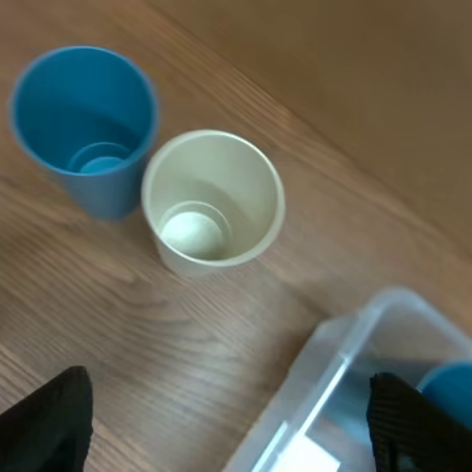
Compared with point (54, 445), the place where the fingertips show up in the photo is higher.
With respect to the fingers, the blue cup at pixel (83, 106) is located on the left.
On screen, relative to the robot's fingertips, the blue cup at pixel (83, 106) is higher.
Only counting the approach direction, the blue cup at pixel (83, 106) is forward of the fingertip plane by 28 cm.
